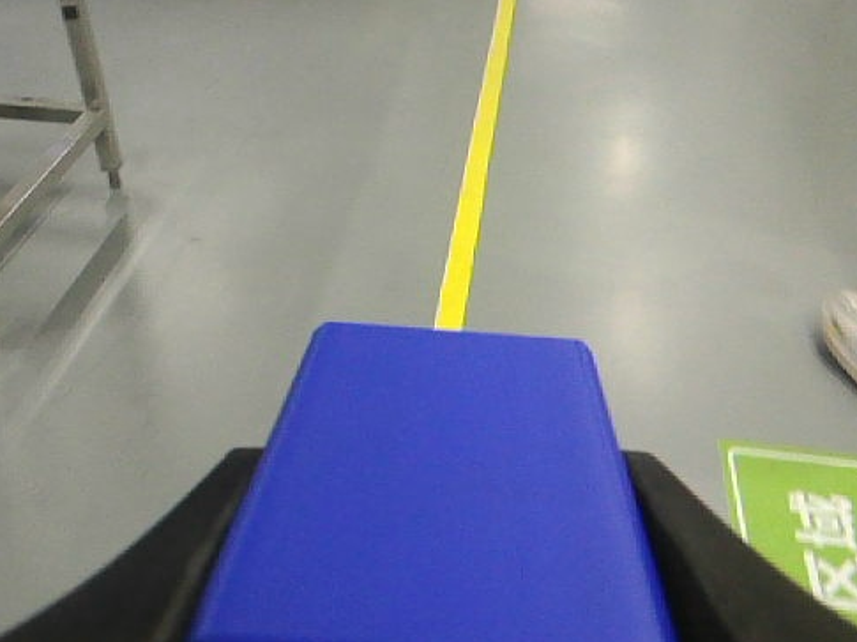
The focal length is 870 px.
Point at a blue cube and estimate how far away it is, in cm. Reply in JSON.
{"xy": [435, 577], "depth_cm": 8.8}
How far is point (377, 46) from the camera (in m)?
2.67
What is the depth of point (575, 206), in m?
2.02
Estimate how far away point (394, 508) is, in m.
0.10
